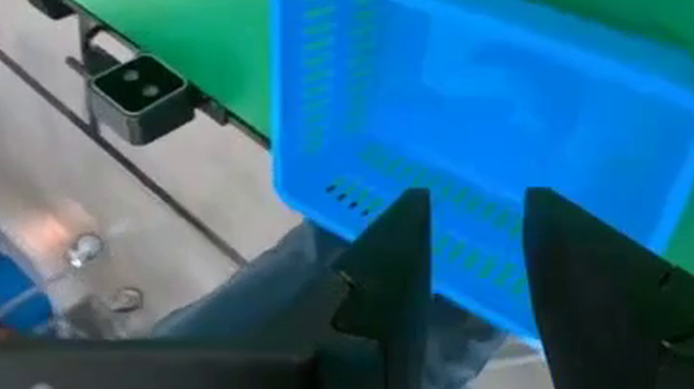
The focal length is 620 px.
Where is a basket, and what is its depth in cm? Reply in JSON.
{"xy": [492, 132], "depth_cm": 26.8}
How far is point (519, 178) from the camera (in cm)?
27.1
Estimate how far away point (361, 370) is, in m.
0.045
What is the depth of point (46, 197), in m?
3.171
